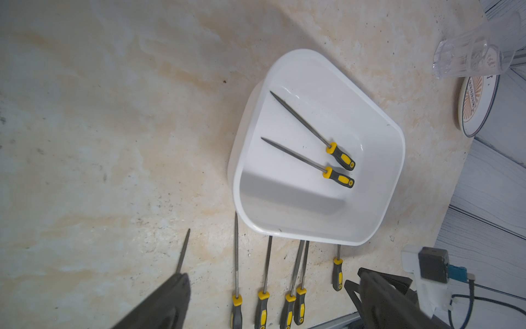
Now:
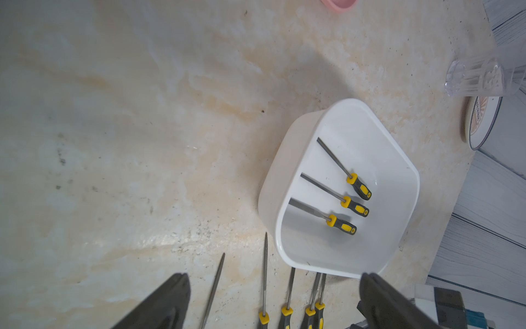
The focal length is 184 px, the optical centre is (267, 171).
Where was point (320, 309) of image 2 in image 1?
[302, 294]
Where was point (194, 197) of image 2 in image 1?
[153, 167]
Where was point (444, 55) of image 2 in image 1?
[430, 35]
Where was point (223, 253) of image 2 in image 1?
[189, 229]
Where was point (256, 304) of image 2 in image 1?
[229, 286]
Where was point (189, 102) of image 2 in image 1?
[141, 67]
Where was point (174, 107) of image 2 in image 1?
[124, 71]
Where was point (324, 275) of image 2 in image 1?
[304, 260]
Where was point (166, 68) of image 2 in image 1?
[113, 29]
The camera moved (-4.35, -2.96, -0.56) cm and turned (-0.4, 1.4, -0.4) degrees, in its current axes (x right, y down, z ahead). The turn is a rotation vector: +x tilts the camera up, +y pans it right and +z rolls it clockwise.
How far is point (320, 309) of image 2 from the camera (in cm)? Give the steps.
Same point in image 1: (302, 294)
Lens distortion: small, but non-square pixels can throw off triangulation
Depth by eye ≈ 31.7 cm
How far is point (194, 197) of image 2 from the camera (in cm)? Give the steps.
Same point in image 1: (153, 167)
Lens distortion: small
With the camera's turn undone = (153, 167) rotated by (0.4, -1.4, 0.4) degrees = (147, 165)
Parallax in x = 147 − 194 = -47 px
Pixels from centre = 147 − 267 = -120 px
Depth = (focal length × move right − pixels from centre × move ahead) / parallax = (184 × (-4.35) − (-120) × (-0.56)) / (-47) = (-800.4 − 67.2) / (-47) = -867.6 / (-47) = 18.5 cm
